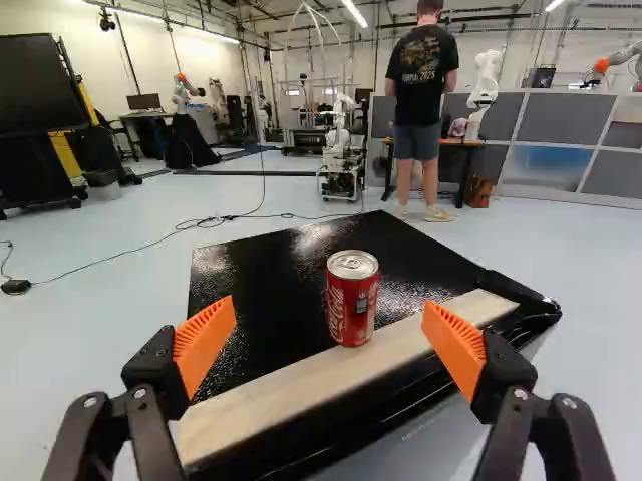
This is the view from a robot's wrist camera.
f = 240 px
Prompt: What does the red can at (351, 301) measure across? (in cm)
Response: 5.5 cm.

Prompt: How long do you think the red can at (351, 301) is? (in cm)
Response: 11.1 cm.

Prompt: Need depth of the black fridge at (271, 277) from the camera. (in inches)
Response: 15.9 in.

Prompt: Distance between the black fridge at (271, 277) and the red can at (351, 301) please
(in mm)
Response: 201 mm.

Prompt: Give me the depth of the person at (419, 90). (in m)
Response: 2.025 m.

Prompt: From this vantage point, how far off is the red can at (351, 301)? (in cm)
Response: 24.4 cm.

